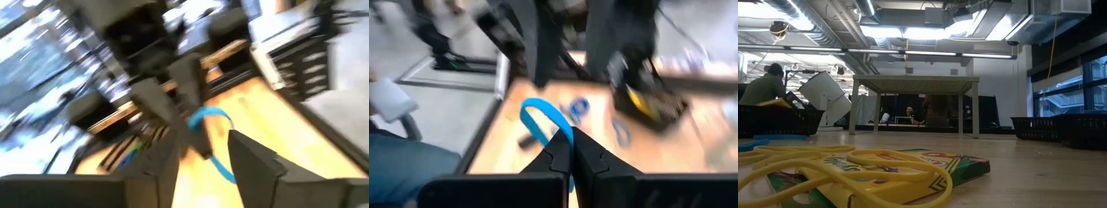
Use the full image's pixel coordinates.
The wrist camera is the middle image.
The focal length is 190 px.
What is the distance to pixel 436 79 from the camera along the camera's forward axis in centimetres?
208.3

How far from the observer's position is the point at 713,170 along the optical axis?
1.176 feet

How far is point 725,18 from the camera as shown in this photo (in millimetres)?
3415

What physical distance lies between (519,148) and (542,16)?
0.313 m

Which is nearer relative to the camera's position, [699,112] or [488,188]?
[488,188]

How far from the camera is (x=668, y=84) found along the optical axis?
21.38 inches

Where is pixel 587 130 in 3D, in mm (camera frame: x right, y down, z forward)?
(81, 64, 435)

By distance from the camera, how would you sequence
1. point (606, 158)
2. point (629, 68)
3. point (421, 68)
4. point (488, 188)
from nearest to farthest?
point (488, 188)
point (606, 158)
point (629, 68)
point (421, 68)

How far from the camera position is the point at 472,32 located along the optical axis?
10.172 feet

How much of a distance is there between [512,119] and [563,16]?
1.135 feet

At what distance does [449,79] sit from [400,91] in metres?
1.572

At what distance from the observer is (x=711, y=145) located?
15.89 inches

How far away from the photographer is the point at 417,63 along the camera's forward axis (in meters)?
2.349

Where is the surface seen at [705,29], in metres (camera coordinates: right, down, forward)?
(2.506, -1.201, 3.043)

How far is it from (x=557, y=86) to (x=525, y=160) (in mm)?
262

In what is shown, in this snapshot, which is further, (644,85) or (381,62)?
(381,62)

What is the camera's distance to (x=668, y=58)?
647mm
